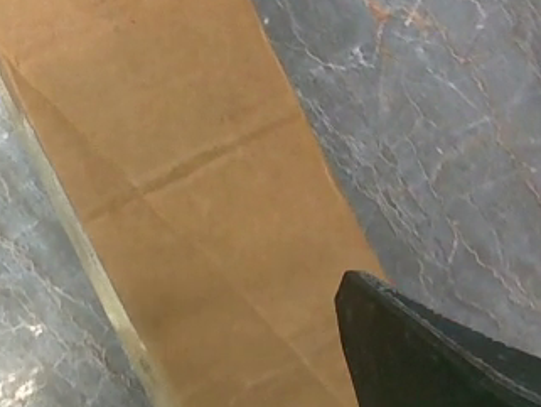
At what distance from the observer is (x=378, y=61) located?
0.273m

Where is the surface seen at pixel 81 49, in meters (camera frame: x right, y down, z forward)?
(-0.050, -0.041, 0.169)

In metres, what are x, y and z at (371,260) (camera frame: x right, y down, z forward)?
(0.028, 0.016, 0.196)

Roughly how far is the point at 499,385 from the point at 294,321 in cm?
9.9

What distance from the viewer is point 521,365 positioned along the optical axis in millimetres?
101

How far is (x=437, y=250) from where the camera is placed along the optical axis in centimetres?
28.0

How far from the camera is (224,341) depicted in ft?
0.597

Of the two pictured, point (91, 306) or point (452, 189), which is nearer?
point (91, 306)

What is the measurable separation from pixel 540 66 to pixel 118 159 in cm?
19.5

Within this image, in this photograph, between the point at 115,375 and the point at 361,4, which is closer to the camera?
the point at 115,375

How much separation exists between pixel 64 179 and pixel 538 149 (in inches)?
8.01

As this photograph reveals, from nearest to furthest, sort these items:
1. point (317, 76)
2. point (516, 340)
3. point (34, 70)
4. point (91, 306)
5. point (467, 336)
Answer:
point (467, 336), point (34, 70), point (91, 306), point (317, 76), point (516, 340)

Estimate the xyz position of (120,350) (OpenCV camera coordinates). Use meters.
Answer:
(-0.058, 0.057, 0.249)

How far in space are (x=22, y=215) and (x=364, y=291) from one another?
0.149 m

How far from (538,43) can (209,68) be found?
169 millimetres

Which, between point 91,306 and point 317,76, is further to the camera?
point 317,76

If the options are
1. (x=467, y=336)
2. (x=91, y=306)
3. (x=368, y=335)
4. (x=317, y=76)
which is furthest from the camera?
(x=317, y=76)

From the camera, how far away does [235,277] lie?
0.600ft

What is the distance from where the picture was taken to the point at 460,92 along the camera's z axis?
0.282 m

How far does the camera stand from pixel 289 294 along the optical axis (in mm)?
188

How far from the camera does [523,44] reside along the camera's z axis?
0.945 feet

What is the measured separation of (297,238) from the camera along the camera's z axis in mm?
188

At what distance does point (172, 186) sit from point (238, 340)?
46mm
